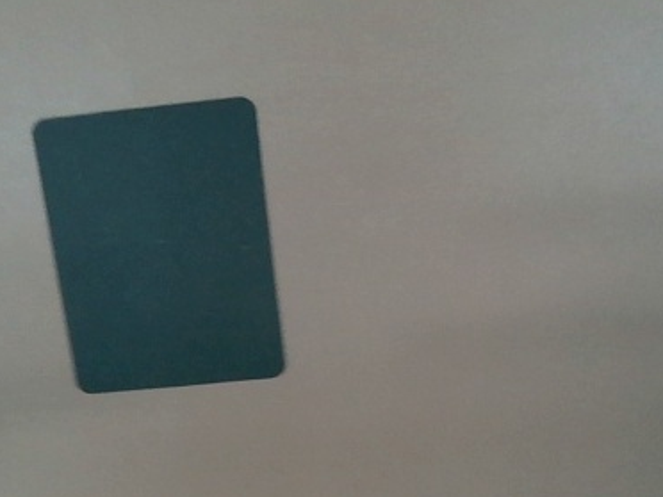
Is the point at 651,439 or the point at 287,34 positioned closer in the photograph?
the point at 287,34

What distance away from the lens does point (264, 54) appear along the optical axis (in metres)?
0.498

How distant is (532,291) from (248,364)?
221 millimetres

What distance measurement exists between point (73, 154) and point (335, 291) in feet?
0.707

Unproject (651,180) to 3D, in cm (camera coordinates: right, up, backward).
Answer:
(23.3, 4.9, -50.4)

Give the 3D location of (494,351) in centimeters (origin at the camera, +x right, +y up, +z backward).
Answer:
(12.4, -7.9, -52.2)

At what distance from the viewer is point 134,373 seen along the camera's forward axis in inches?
20.79

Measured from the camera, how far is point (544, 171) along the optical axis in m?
0.505

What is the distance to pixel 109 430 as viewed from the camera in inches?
21.08

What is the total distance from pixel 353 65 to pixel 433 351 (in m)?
0.218

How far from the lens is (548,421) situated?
0.528 metres

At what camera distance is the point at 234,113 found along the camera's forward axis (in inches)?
19.77

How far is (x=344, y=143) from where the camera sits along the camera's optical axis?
0.505m

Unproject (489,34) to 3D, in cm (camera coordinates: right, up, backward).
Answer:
(11.0, 14.9, -49.4)

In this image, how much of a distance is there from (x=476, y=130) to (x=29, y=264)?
34.6 centimetres

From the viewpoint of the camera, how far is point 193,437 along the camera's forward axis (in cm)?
53.5

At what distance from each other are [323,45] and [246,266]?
16.7 centimetres

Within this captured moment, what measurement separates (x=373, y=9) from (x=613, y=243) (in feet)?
0.796

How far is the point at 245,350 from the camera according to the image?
0.524 metres
